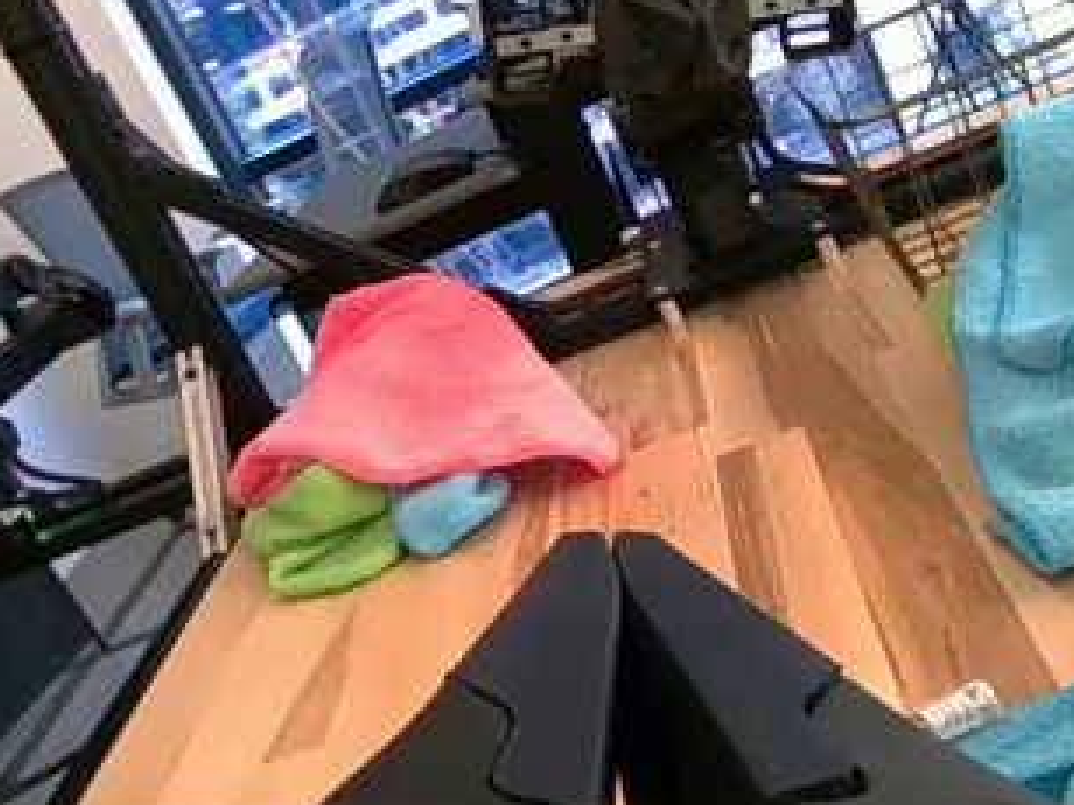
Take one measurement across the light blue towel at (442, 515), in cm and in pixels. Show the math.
Physical size ~ 5.9 cm
Edge pixels: (399, 530), (509, 494)
Size in the image = sqrt((509 - 399)**2 + (530 - 494)**2) = 116 px
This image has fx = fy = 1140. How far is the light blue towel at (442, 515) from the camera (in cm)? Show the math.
Depth = focal length * physical size / size in the image = 1140 * 5.9 / 116 = 58.0 cm
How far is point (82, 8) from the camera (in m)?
3.614
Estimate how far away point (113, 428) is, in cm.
387.0
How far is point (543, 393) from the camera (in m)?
0.621
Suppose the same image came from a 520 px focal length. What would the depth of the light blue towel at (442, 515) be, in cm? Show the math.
Depth = focal length * physical size / size in the image = 520 * 5.9 / 116 = 26.4 cm
